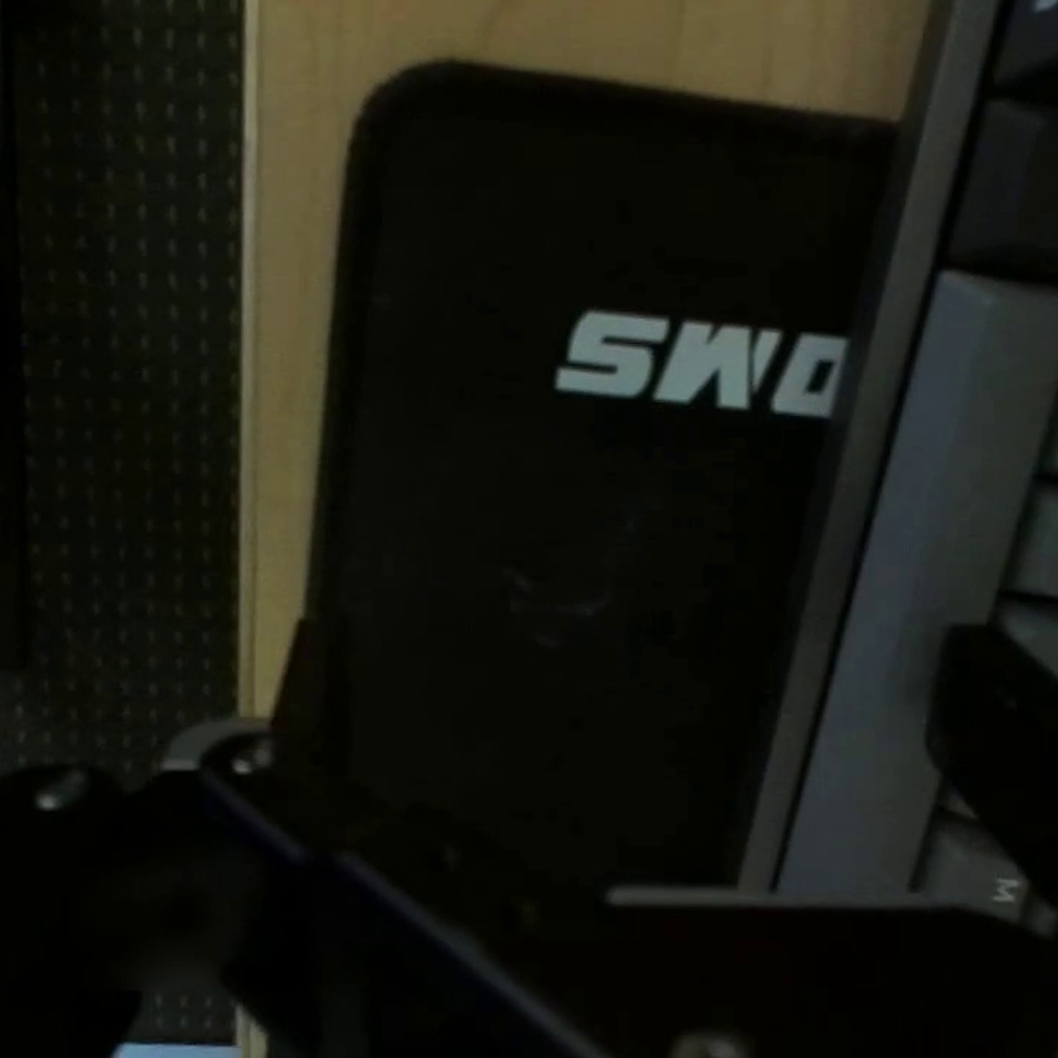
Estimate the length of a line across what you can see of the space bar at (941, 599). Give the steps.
Real span ≈ 2.0 cm
Edge pixels: (857, 576), (988, 612)
Span in the image = √((988 - 857)² + (612 - 576)²) = 136 px
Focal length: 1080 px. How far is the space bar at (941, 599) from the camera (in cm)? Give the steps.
Distance from the camera = focal length · real span / span in the image = 1080 · 2.0 / 136 = 15.9 cm
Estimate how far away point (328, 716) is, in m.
0.133
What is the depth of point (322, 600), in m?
0.192
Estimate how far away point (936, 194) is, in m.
0.161
